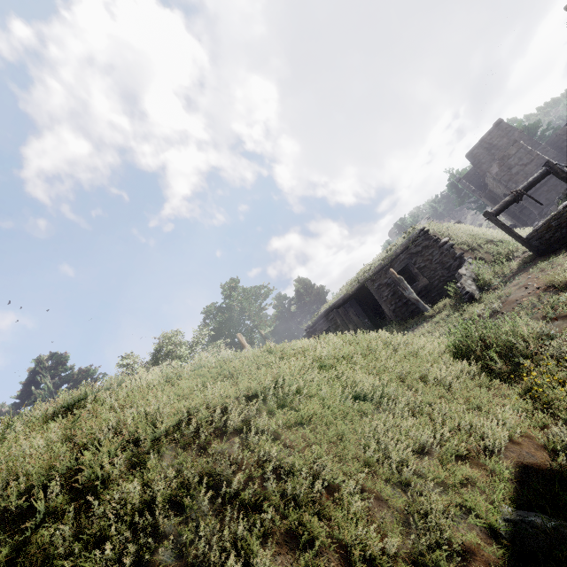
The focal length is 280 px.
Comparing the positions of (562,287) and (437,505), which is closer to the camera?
(437,505)

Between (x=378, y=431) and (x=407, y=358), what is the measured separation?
2.01 metres

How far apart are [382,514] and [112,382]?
2770 mm

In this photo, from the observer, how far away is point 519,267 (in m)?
8.26

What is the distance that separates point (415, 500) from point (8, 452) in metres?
3.18

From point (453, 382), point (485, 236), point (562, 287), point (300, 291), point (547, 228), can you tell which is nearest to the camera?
point (453, 382)

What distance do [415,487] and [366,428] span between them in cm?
60

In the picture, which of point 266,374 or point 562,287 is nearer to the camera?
point 266,374

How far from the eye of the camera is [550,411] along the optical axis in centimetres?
298

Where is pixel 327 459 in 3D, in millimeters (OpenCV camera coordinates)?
(384, 1541, 2484)

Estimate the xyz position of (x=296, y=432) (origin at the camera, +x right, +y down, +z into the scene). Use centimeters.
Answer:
(12, 144, 274)

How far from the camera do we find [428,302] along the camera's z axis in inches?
466

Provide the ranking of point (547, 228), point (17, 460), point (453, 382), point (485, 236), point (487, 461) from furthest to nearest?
point (485, 236) > point (547, 228) > point (453, 382) > point (487, 461) > point (17, 460)

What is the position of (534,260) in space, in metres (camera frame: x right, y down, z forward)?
(7.00, -0.63, 7.90)

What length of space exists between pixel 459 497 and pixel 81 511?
280 cm

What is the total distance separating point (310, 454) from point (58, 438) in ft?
6.92

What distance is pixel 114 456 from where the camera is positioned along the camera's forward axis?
2.12 metres

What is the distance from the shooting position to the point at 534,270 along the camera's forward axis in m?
6.92

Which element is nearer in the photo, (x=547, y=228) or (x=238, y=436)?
(x=238, y=436)

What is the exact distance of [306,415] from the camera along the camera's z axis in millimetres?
2896

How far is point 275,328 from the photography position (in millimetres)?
53844

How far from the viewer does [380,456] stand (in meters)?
2.52

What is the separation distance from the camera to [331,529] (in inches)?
76.7
